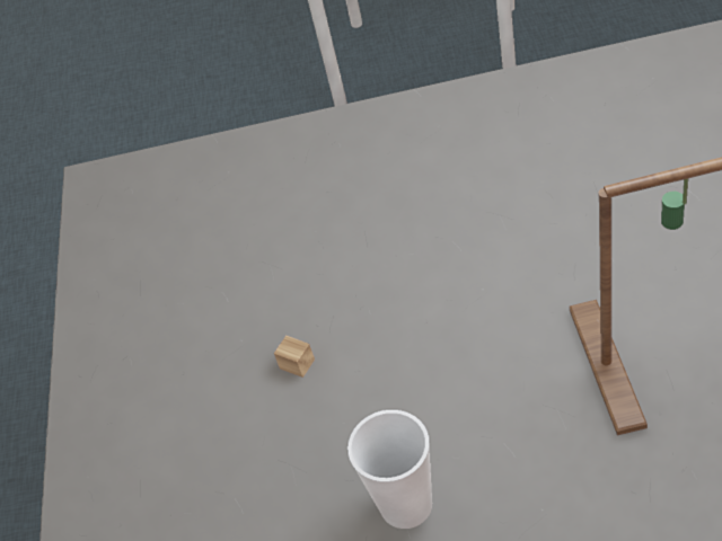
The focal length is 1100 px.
distance from camera to the cap at (672, 211)? 95.9 centimeters
distance from camera to the cup at (392, 457)? 104.9 centimeters
distance from camera to the block at (295, 356)? 116.6 centimeters
distance from camera to pixel (706, 510)? 101.2 centimeters
distance from camera to pixel (405, 468)? 106.3 centimeters
distance from camera to pixel (281, 74)? 269.8 centimeters
Can you tell how much farther the camera is from pixel (339, 395) than from pixel (600, 263)? 16.7 centimeters
distance from the block at (295, 356) to pixel (281, 74)? 163.9 centimeters
